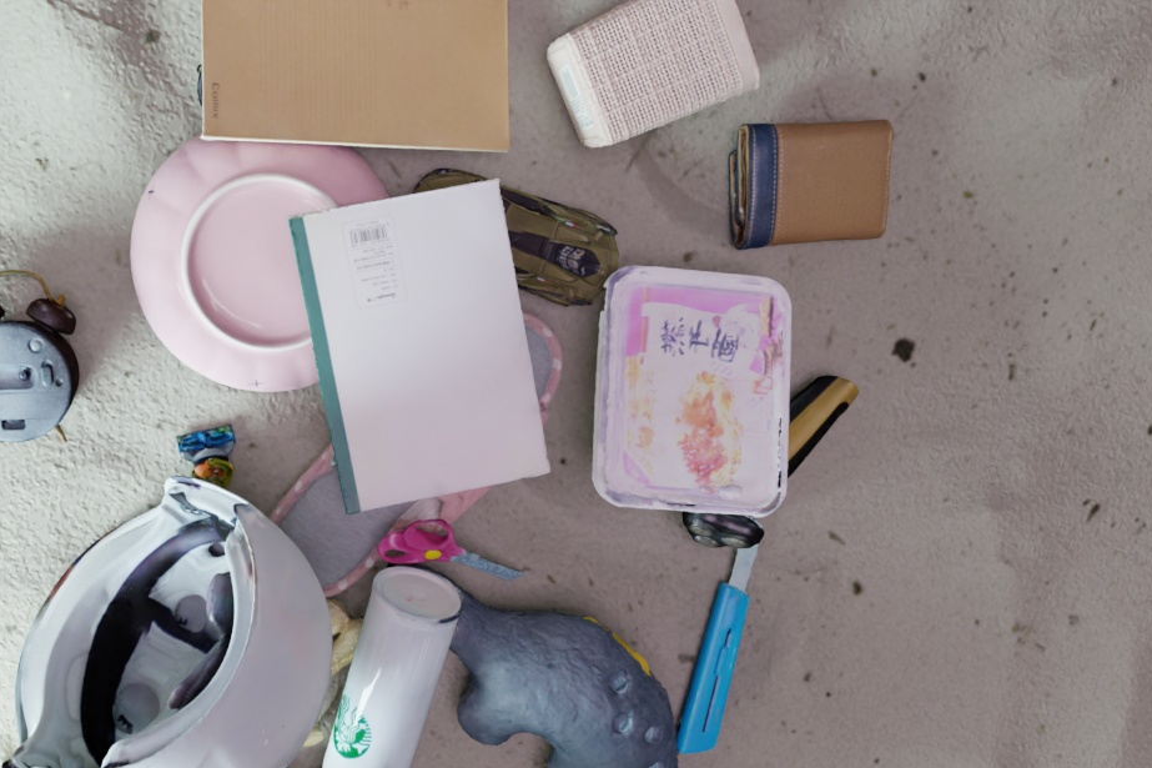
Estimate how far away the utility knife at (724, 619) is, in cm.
91.8
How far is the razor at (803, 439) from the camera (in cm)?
87.2
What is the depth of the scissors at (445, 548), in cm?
84.9
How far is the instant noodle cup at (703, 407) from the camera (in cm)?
82.6
